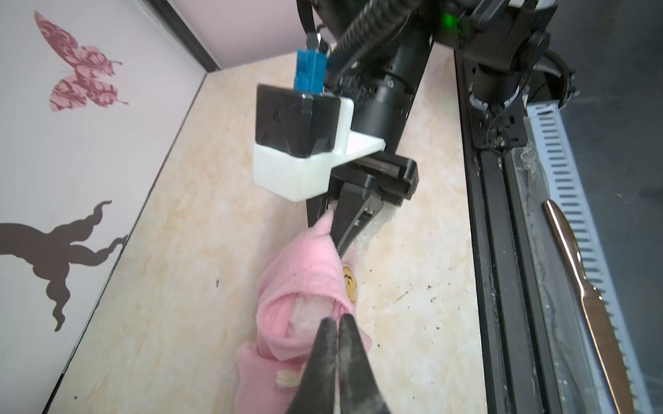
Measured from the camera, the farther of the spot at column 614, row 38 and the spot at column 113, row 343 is the spot at column 113, row 343.
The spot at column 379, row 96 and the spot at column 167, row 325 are 50 centimetres apart.
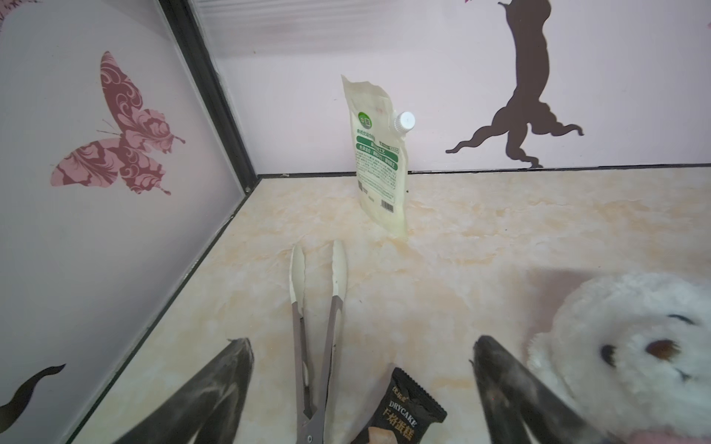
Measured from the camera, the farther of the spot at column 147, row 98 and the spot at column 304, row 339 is the spot at column 147, row 98.
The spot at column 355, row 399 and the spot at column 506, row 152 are 50 centimetres apart.
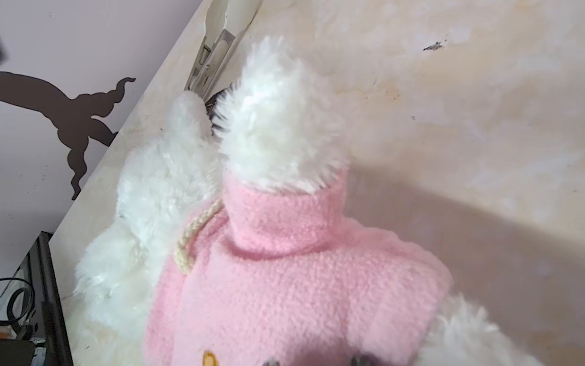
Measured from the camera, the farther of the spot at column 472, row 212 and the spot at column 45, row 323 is the spot at column 45, row 323.
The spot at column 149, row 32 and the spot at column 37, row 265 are 45 centimetres apart.
